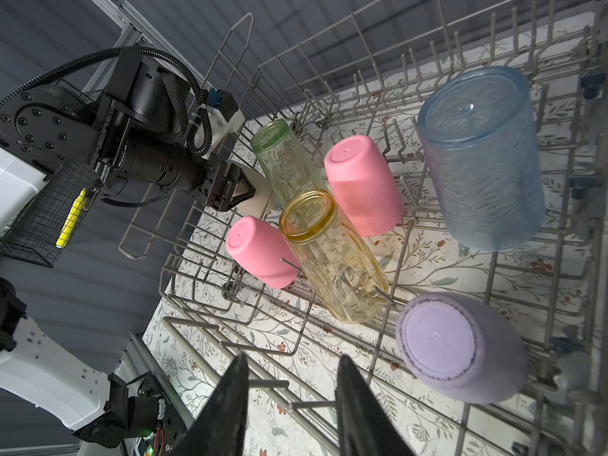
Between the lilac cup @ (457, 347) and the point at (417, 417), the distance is 171mm.
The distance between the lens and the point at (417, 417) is 280mm.
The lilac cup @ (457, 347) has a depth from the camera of 160mm.
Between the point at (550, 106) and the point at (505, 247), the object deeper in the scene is the point at (550, 106).
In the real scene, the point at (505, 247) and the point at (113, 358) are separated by 931mm, point to point.
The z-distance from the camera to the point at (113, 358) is 713mm.
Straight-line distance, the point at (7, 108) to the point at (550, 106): 576mm.
